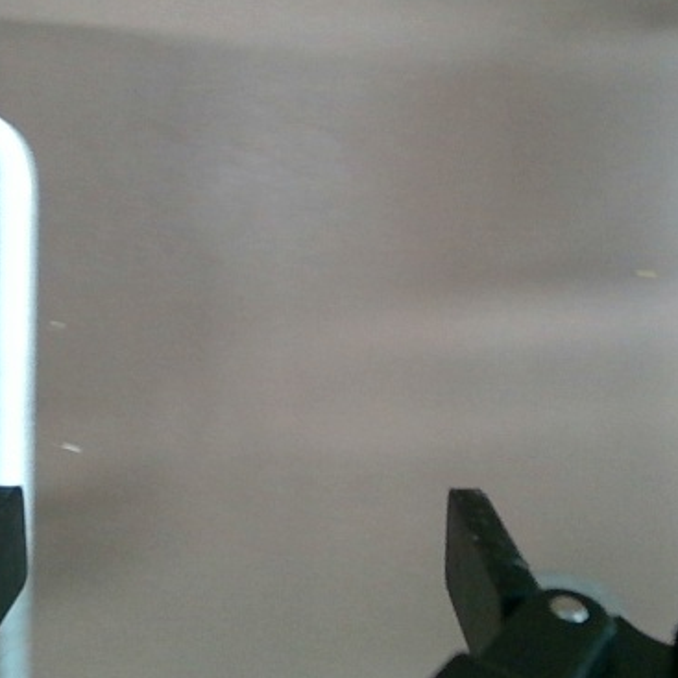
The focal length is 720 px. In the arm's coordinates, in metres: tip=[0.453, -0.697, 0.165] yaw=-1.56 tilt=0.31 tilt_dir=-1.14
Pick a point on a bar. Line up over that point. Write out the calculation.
Bar: at (8, 344)
Spot straight below the gripper: (156, 407)
Offset right in the image ≈ -0.065 m
Offset up in the image ≈ 0.032 m
Image right, in the arm's axes = (cos(yaw), sin(yaw)) = (cos(-1.56), sin(-1.56)) = (0.011, -1.000)
Image up, in the arm's axes = (-sin(yaw), cos(yaw)) = (1.000, 0.011)
Move = offset right × image right + offset up × image up = -0.065 × (0.011, -1.000) + 0.032 × (1.000, 0.011) = (0.031, 0.065) m
Target = tip + move = (0.453, -0.697) + (0.031, 0.065) = (0.484, -0.632) m
Length of the move = √(0.031² + 0.065²) = 0.072 m
Lined up already (within 0.02 m)? 0.072 ≥ 0.02, so no
